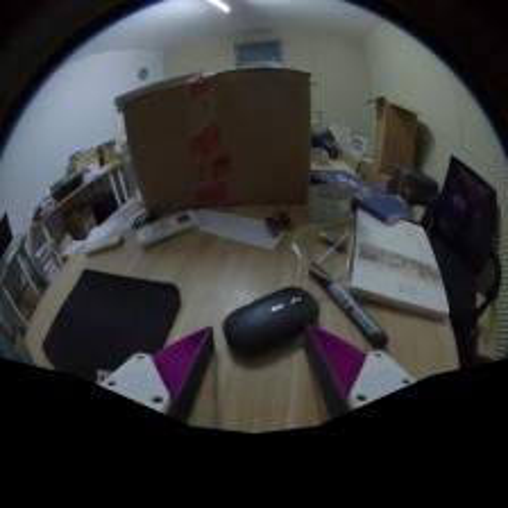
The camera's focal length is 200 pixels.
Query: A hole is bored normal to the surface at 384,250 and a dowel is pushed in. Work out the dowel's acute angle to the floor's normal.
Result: 1°
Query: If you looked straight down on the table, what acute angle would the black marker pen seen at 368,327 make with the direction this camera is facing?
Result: 22°
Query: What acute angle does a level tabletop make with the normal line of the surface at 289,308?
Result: 74°
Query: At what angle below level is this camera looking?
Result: 39°
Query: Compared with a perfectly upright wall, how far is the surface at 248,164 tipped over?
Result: 1°
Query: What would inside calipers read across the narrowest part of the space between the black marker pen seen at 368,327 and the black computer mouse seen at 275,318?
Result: 3.8 centimetres
